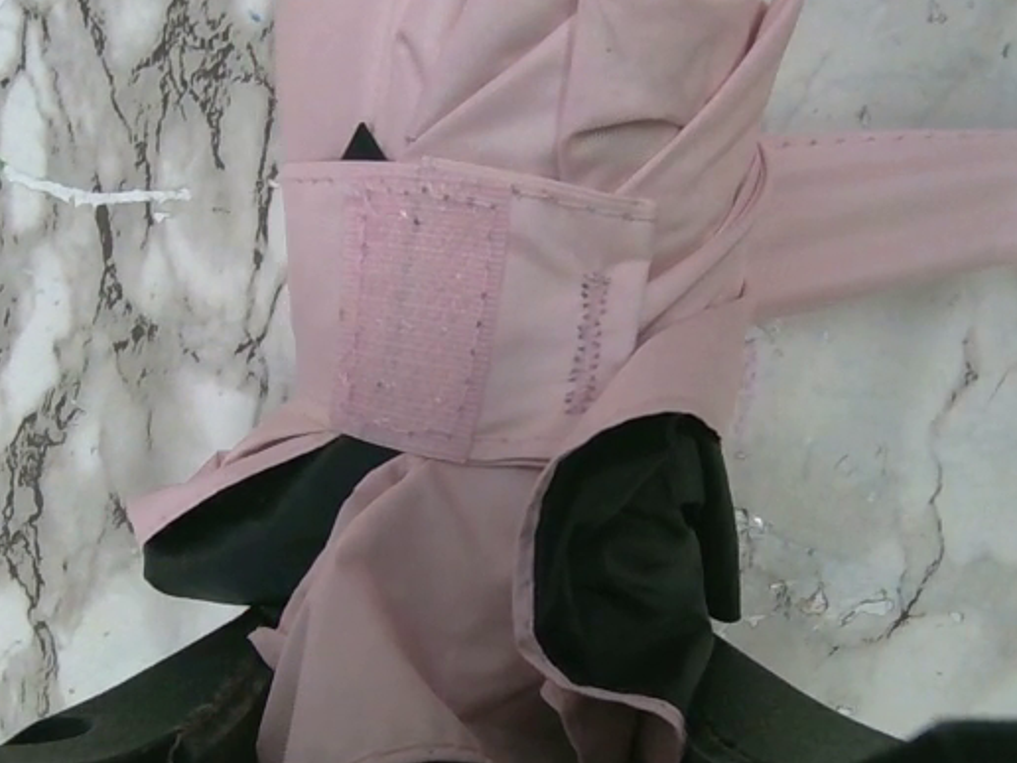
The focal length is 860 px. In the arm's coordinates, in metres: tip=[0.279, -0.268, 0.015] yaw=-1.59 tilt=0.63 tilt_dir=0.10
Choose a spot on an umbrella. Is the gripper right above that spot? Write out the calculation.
Umbrella: pixel (558, 219)
Going straight down, the gripper lands at: (479, 556)
Offset right in the image: about 0.015 m
Offset up in the image: about 0.057 m
Image right, in the arm's axes = (cos(yaw), sin(yaw)) = (cos(-1.59), sin(-1.59)) = (-0.019, -1.000)
Image up, in the arm's axes = (-sin(yaw), cos(yaw)) = (1.000, -0.019)
Move = offset right * image right + offset up * image up = 0.015 * (-0.019, -1.000) + 0.057 * (1.000, -0.019) = (0.057, -0.016) m
Goal = tip + move = (0.279, -0.268) + (0.057, -0.016) = (0.336, -0.284) m
Distance to move = sqrt(0.057^2 + (-0.016)^2) = 0.059 m
Lined up (within 0.02 m)? 0.059 >= 0.02, so no
